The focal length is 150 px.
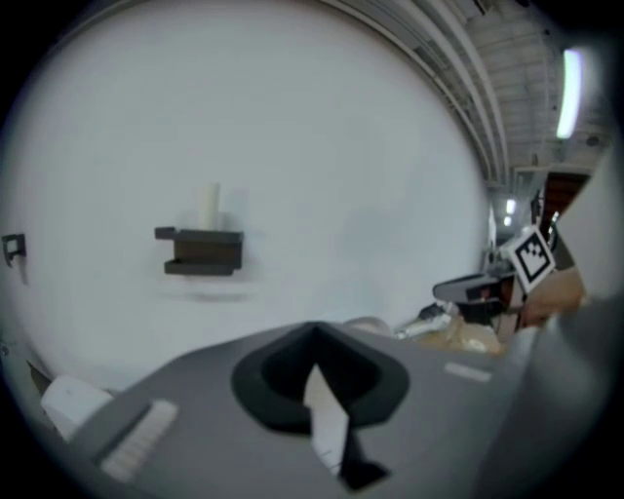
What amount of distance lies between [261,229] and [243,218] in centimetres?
5.3

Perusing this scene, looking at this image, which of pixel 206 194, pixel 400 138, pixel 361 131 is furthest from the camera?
pixel 400 138

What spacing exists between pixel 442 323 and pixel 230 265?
1086 millimetres

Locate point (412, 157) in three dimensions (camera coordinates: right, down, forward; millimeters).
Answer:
(482, -452, 556)

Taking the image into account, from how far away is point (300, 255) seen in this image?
16.29 inches

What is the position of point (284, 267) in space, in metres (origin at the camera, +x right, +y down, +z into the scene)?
(-0.079, 0.047, 0.400)

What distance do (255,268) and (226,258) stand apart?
78 mm

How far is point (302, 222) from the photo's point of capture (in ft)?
1.312

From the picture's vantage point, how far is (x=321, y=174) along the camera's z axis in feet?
1.301

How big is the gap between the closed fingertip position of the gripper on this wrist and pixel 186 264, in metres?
0.286

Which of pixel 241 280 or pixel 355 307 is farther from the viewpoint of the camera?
pixel 355 307

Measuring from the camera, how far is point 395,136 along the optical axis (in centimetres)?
49.3

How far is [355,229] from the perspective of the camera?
18.72 inches

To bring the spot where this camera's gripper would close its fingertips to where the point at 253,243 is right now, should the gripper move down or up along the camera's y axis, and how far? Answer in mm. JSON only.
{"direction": "up", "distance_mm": 73}

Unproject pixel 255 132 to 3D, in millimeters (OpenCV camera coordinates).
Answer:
(-147, -308, 304)

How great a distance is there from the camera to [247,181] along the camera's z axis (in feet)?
1.064

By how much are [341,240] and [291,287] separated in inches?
8.38

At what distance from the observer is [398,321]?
0.697 meters

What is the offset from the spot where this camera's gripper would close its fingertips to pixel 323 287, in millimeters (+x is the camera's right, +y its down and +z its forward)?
(25, 63, 351)

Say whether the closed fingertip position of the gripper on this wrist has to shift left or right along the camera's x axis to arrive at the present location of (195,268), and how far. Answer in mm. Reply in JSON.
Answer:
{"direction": "left", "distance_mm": 238}

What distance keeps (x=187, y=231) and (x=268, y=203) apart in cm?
19.9

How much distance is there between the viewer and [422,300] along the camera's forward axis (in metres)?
0.789

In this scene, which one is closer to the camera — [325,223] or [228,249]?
[228,249]

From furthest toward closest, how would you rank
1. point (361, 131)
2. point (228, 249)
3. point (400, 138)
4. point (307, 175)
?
1. point (400, 138)
2. point (361, 131)
3. point (307, 175)
4. point (228, 249)

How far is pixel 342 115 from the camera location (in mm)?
387

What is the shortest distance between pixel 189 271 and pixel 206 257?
7.8 cm

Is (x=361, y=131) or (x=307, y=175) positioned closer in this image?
(x=307, y=175)
